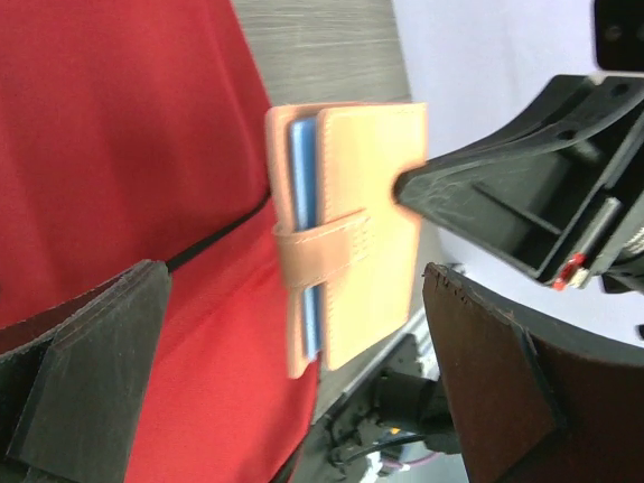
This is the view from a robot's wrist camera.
Imagine someone sliding the tan notebook over to the red fabric seen at x=108, y=102. Right or left, in the image?
Answer: left
Relative to the photo, should the red fabric seen at x=108, y=102 be pushed down or up so it arrives at the tan notebook?
Answer: down
